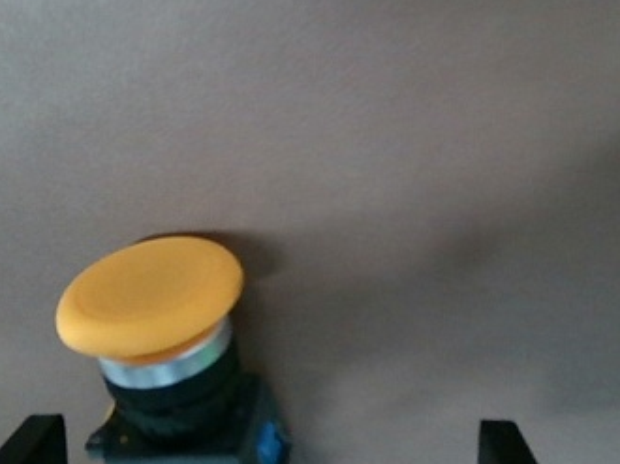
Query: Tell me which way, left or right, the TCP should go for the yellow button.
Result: left
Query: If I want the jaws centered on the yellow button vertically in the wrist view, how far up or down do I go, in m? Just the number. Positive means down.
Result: -0.037
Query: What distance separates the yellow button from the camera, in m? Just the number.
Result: 0.148
